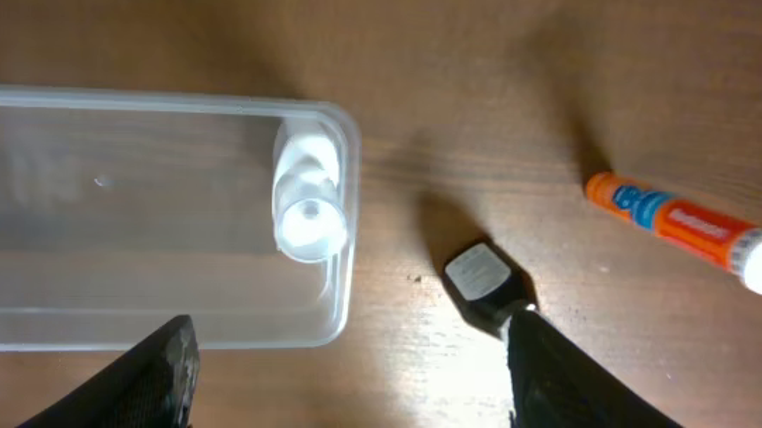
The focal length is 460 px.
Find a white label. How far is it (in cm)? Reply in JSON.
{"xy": [478, 272], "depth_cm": 31.8}
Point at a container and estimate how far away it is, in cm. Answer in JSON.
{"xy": [80, 204], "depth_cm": 32.3}
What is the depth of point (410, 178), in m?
0.339
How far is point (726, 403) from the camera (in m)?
0.418
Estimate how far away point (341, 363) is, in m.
0.373
